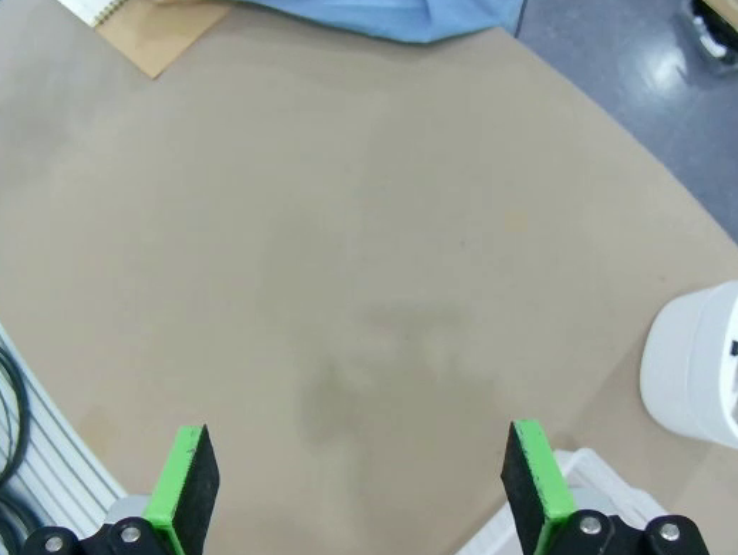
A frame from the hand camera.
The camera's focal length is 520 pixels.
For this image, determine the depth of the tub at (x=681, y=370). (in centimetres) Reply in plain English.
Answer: Looking through the camera, the tub at (x=681, y=370) is about 34cm away.
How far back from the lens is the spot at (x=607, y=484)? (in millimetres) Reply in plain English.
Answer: From the lens, the spot at (x=607, y=484) is about 349mm away.
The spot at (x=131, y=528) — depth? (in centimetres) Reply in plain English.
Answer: The camera is separated from the spot at (x=131, y=528) by 9cm.
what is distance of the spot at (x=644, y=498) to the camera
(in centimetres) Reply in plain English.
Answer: The estimated depth of the spot at (x=644, y=498) from the camera is 34cm.
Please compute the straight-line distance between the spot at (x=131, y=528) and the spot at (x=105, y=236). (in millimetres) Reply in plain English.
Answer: From the spot at (x=131, y=528) to the spot at (x=105, y=236) it is 452mm.
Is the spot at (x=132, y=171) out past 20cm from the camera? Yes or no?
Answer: yes
